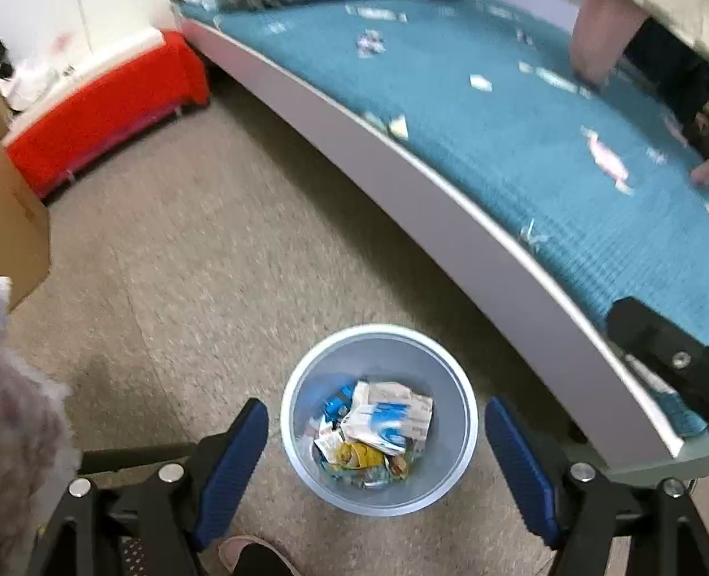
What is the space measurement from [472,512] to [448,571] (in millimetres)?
135

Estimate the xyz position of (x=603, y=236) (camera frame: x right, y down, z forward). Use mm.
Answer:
(289, -65, 327)

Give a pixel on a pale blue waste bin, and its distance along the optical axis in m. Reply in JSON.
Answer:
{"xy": [297, 391], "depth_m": 0.420}

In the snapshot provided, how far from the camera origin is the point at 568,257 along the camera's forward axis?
31.8cm

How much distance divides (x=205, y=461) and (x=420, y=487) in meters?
0.425

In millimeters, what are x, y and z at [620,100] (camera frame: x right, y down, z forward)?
(659, -495, 590)

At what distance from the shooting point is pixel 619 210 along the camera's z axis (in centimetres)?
35.6

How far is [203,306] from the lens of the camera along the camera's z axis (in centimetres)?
75.3

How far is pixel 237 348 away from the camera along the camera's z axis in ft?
2.318

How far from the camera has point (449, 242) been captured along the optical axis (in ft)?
1.460

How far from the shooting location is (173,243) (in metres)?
0.840

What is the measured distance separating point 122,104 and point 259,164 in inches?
24.00

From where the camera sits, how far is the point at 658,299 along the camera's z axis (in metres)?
0.285

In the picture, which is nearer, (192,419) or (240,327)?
(192,419)

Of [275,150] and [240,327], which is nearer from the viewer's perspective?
[240,327]

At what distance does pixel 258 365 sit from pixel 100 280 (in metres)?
0.551

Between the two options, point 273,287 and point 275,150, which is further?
point 275,150

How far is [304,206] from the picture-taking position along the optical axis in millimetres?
903
